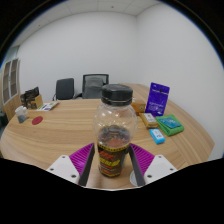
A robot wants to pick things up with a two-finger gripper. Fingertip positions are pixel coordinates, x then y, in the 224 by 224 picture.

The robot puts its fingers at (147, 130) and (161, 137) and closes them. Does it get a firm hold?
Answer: No

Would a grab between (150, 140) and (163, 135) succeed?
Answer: Yes

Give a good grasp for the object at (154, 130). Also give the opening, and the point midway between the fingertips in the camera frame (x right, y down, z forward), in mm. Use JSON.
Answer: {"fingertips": [[151, 141], [166, 139]], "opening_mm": 81, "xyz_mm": [195, 122, 312]}

